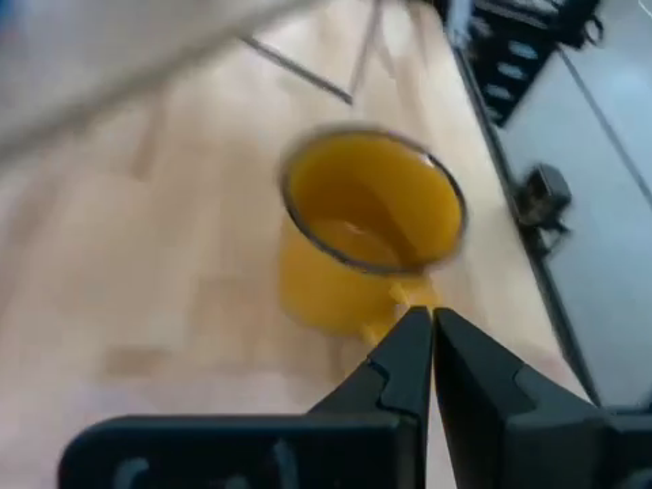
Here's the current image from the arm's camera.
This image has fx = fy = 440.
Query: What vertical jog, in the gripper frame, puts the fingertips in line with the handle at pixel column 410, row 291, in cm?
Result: 5.6 centimeters down
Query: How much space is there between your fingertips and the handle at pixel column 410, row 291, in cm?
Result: Approx. 14.9 centimeters
